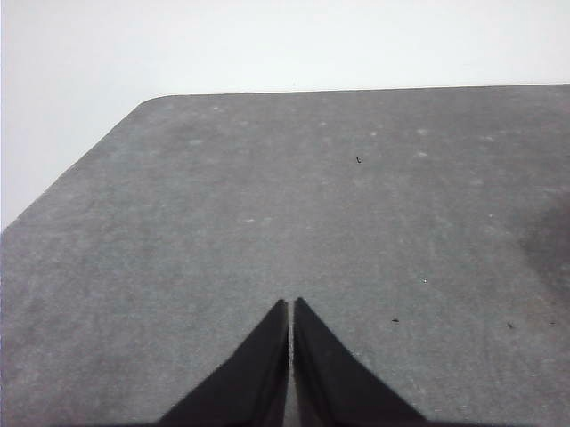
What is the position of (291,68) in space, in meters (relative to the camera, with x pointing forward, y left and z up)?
(0.678, 0.000, 0.243)

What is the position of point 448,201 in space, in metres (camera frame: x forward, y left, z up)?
(0.387, -0.150, 0.012)

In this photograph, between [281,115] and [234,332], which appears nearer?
[234,332]

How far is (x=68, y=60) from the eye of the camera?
26.74 inches

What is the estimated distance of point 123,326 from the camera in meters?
0.273

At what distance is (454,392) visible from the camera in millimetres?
224

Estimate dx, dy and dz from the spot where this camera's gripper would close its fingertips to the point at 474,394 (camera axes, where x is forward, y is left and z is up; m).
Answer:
(0.099, -0.099, -0.069)

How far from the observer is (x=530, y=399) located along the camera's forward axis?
0.218 meters

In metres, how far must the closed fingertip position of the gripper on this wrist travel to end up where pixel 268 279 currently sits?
0.184

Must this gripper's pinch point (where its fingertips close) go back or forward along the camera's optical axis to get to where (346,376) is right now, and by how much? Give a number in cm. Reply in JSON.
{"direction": "back", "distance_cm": 4.4}

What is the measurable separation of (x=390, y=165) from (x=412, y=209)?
9.0cm

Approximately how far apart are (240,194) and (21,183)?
1.979 ft

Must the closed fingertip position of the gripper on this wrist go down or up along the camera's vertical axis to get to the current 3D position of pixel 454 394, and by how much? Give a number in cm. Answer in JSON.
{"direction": "down", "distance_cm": 6.9}

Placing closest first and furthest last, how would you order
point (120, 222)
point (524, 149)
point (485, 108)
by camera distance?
point (120, 222) → point (524, 149) → point (485, 108)

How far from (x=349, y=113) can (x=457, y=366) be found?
0.441 meters

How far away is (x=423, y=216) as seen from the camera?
0.367 metres

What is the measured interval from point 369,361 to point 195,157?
0.342 metres

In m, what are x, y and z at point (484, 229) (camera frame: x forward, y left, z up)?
(0.348, -0.165, -0.013)

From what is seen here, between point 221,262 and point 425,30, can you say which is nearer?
point 221,262

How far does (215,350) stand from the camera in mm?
252

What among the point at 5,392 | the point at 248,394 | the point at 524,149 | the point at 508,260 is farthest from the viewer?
the point at 524,149

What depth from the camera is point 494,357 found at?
0.792 feet

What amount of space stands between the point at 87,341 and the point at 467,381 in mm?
234

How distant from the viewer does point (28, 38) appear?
66.1 cm

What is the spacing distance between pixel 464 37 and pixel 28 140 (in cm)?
77.9

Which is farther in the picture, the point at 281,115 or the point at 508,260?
the point at 281,115

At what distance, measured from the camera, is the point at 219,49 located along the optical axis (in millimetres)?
667
